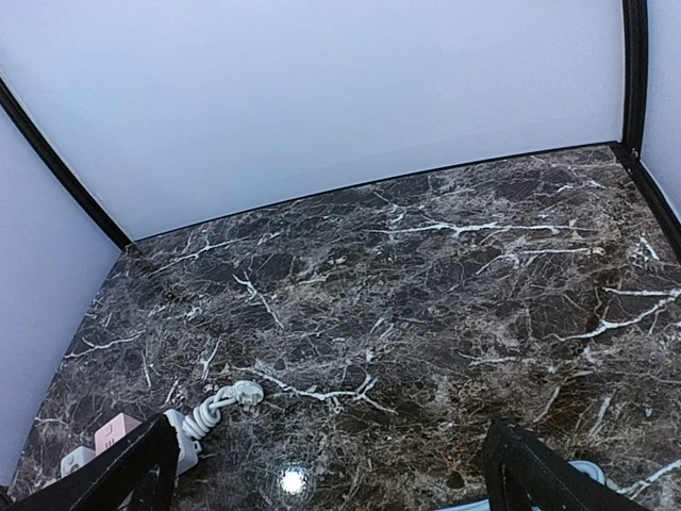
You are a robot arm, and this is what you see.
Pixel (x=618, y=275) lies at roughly thirty-three centimetres from the camera.
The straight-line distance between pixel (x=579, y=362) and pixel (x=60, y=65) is ninety-seven centimetres.
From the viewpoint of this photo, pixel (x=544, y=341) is thirty-two centimetres away.
